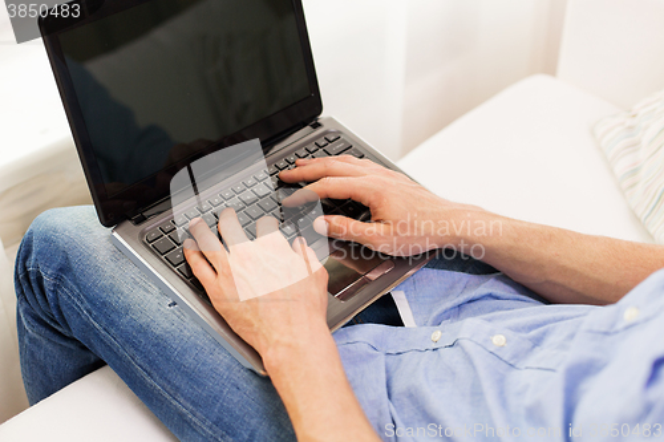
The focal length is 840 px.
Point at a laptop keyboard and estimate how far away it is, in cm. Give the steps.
Position in the image: (255, 207)
Opposite edges: (154, 250), (361, 157)
Apparent size = √((361 - 154)² + (250 - 157)²) = 227 px
Real size ≈ 25.0 cm
Distance = focal length · real size / apparent size = 840 · 25.0 / 227 = 92.5 cm
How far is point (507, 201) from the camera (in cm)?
114.3
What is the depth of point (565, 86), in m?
1.357
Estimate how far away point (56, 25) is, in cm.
80.3
